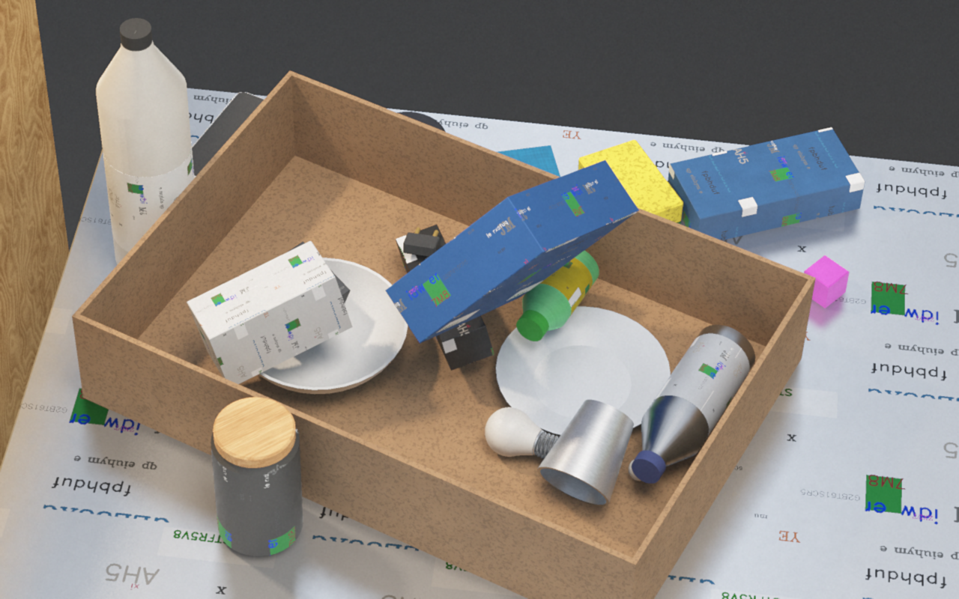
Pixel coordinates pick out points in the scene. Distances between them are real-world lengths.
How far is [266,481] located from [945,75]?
2.089 meters

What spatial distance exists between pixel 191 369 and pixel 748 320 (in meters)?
0.572

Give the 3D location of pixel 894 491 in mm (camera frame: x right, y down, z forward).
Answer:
(401, 186, 2506)

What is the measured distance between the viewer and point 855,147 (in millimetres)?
4022

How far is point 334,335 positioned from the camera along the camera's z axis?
2530 millimetres

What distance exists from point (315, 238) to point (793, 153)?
0.517 meters

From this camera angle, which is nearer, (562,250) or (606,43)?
(562,250)

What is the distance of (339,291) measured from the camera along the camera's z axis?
2496 millimetres

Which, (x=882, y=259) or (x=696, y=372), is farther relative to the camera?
(x=882, y=259)

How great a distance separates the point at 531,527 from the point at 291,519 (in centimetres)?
23.6

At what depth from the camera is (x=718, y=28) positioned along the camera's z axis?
13.787 feet

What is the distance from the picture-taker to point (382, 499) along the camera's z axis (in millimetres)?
2420

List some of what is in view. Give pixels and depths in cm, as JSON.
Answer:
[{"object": "bulb", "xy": [517, 434], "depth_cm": 248.8}, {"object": "plate", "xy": [582, 368], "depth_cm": 259.4}]

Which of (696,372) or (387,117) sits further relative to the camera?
(387,117)

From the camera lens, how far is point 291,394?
256.7 cm

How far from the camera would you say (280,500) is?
2.377 meters

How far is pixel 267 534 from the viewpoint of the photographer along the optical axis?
94.68 inches

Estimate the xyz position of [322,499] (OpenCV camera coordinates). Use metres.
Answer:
(-0.150, 0.190, 2.470)
